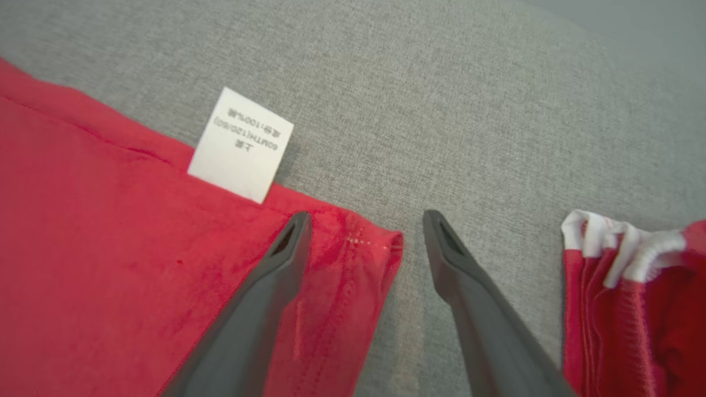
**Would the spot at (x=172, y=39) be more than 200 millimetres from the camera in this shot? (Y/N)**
N

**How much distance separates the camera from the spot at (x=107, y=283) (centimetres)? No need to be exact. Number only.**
9

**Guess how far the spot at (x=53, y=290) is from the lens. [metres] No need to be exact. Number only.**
0.09

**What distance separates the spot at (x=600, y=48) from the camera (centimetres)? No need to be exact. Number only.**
18

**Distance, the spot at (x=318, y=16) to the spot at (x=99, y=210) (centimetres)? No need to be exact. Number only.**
13

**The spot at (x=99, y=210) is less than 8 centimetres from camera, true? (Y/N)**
N

